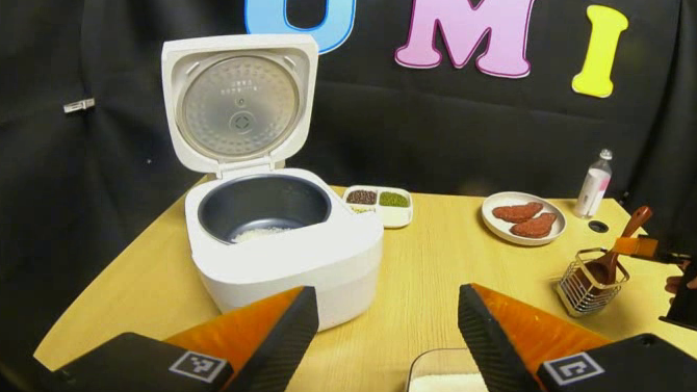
How far apart, point to point, are the surface at (490, 260) and the bottle at (595, 184), in centimeters? Digits only.
Answer: 34.8
How far into the scene is the white plate at (522, 216), counting from the camera, in centimeters? Digits only.
Answer: 70.1
The surface at (475, 146) or the surface at (290, 4): which one is farther away from the camera?
Answer: surface at (475, 146)
Given the surface at (211, 11) and the surface at (112, 232), return the one closer to the camera.
Answer: surface at (211, 11)
